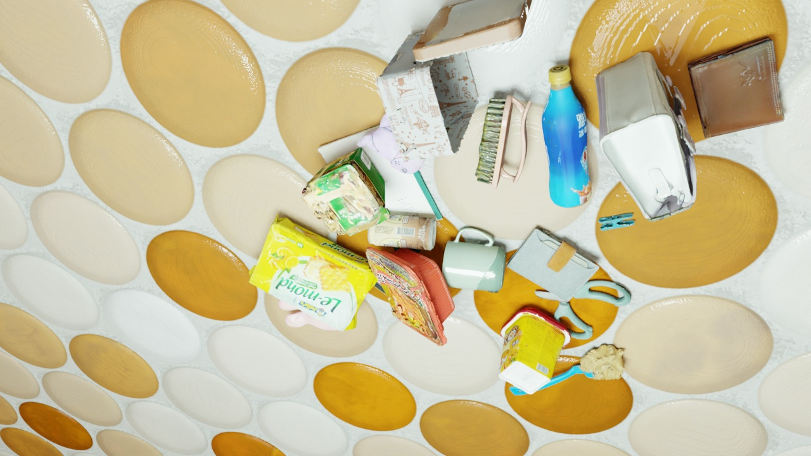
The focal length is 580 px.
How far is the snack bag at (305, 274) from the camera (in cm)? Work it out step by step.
Opposite edges: (261, 249), (363, 301)
True size across the view ≈ 22.5 cm
Apparent size = √((363 - 261)² + (301 - 249)²) = 114 px
Distance = focal length × true size / apparent size = 580 × 22.5 / 114 = 114.5 cm
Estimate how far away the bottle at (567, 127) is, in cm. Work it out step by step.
Opposite edges: (561, 64), (570, 207)
True size across the view ≈ 21.4 cm
Apparent size = √((570 - 561)² + (207 - 64)²) = 143 px
Distance = focal length × true size / apparent size = 580 × 21.4 / 143 = 86.8 cm
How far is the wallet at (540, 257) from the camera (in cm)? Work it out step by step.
Opposite edges: (521, 244), (582, 286)
True size across the view ≈ 13.1 cm
Apparent size = √((582 - 521)² + (286 - 244)²) = 74 px
Distance = focal length × true size / apparent size = 580 × 13.1 / 74 = 102.7 cm
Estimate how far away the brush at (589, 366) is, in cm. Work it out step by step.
Opposite edges: (509, 388), (624, 368)
True size across the view ≈ 23.8 cm
Apparent size = √((624 - 509)² + (388 - 368)²) = 117 px
Distance = focal length × true size / apparent size = 580 × 23.8 / 117 = 118.0 cm
